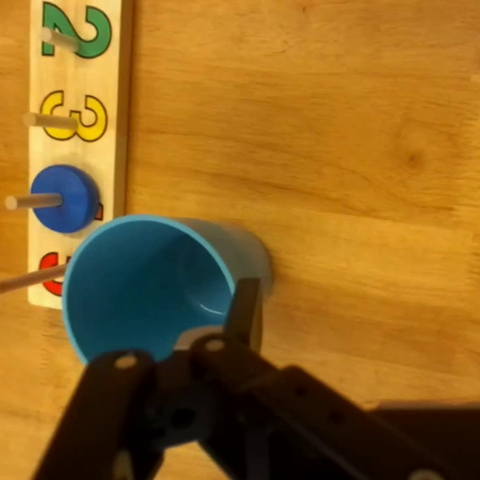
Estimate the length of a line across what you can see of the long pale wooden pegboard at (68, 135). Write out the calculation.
Real size ≈ 5.6 cm
Edges: (30, 135), (126, 136)
Size in pixels = sqrt((126 - 30)^2 + (136 - 135)^2) = 96 px
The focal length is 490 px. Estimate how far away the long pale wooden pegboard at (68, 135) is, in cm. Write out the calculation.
Depth = focal length * real size / size in pixels = 490 * 5.6 / 96 = 28.6 cm
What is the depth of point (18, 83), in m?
0.29
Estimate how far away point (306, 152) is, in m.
0.26
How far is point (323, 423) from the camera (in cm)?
8.2
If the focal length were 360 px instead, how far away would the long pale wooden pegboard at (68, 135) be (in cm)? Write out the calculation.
Depth = focal length * real size / size in pixels = 360 * 5.6 / 96 = 21.0 cm
